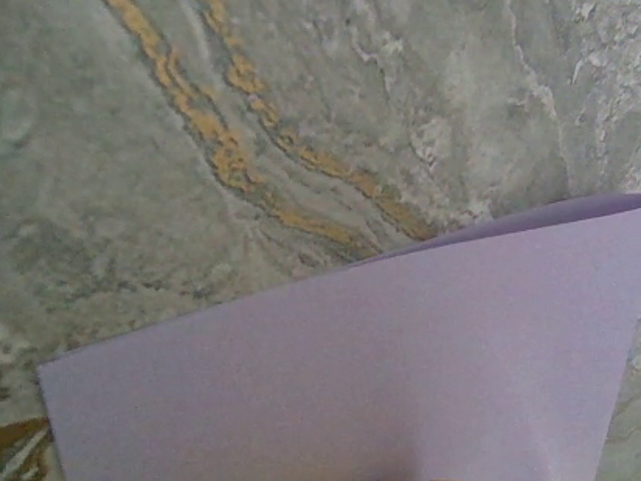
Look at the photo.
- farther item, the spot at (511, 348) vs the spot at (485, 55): spot at (511, 348)
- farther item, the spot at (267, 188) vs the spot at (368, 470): spot at (368, 470)
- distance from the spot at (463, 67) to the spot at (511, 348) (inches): 1.9
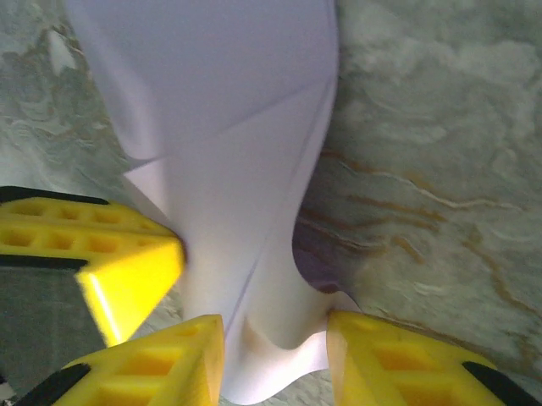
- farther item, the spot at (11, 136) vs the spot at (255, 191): spot at (11, 136)
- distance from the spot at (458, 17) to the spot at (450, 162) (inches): 1.0
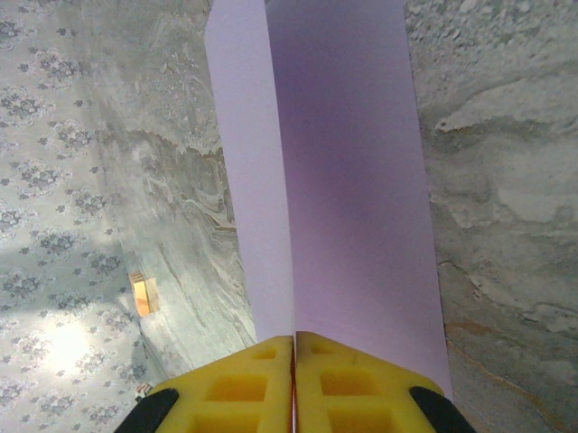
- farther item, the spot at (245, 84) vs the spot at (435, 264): spot at (245, 84)
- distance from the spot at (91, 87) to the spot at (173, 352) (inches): 15.2
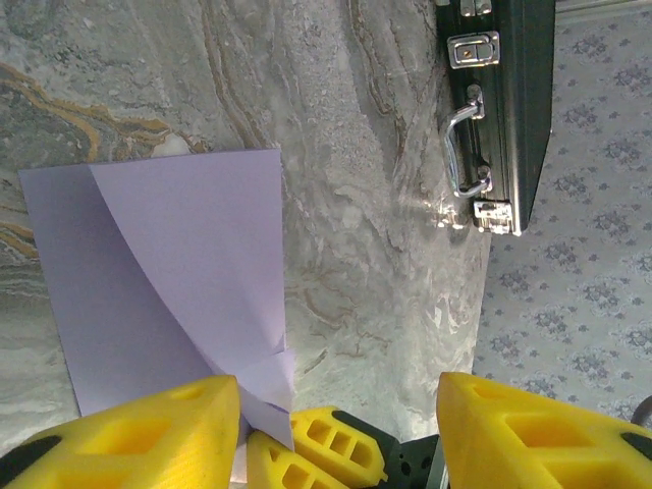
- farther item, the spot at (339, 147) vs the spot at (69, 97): spot at (339, 147)
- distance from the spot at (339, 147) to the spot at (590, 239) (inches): 22.4
